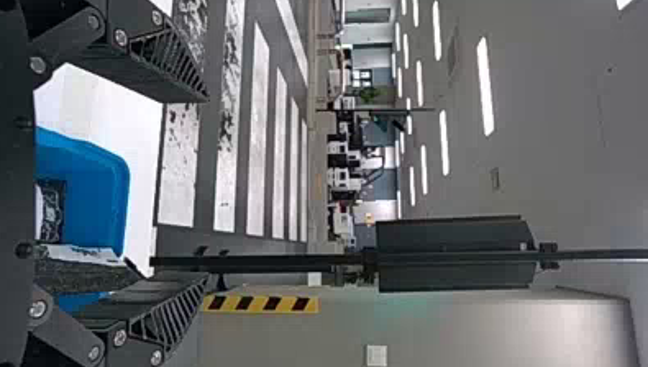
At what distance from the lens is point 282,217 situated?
4816 mm

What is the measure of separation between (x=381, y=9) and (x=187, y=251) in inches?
376.17

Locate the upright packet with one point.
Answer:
[87,272]

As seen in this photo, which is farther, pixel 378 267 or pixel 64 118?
pixel 378 267

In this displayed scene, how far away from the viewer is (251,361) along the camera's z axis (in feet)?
7.487

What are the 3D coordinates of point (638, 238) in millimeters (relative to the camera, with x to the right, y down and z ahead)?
(1826, 319, 1995)

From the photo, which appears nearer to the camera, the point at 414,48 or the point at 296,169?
the point at 296,169

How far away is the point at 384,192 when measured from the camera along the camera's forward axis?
440.81 inches

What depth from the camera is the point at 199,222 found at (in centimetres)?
242.9

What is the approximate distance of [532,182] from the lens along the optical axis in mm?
3345

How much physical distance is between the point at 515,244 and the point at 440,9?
6.718 meters

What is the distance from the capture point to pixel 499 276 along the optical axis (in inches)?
63.43

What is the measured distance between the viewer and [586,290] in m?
2.496

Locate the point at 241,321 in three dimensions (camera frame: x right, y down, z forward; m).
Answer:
(-0.536, 0.910, 2.339)

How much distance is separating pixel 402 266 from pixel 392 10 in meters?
9.862

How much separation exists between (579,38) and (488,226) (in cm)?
191.4

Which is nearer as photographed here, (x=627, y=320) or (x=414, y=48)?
(x=627, y=320)

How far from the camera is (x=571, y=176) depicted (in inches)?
105.47
